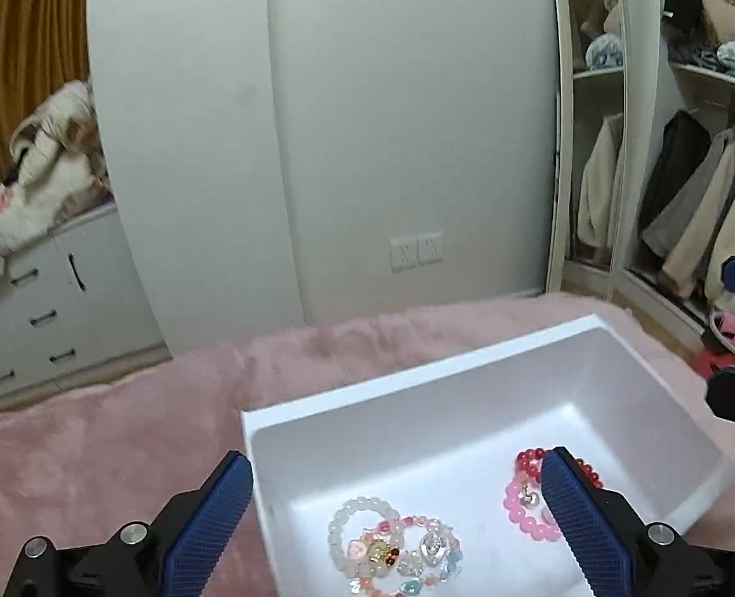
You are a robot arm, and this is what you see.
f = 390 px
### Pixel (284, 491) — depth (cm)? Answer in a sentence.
From the lens, pixel (284, 491) is about 26.0 centimetres away.

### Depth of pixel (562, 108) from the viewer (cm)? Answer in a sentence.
From where the picture was taken, pixel (562, 108) is about 97.5 centimetres away.

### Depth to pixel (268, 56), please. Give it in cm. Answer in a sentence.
The camera depth at pixel (268, 56) is 67.7 centimetres.

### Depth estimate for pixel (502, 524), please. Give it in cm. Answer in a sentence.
The z-distance from the camera to pixel (502, 524) is 24.4 centimetres.

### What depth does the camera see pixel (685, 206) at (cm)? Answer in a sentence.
The distance between the lens and pixel (685, 206) is 113.9 centimetres.

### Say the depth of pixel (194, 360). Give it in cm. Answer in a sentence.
From the lens, pixel (194, 360) is about 42.0 centimetres away.

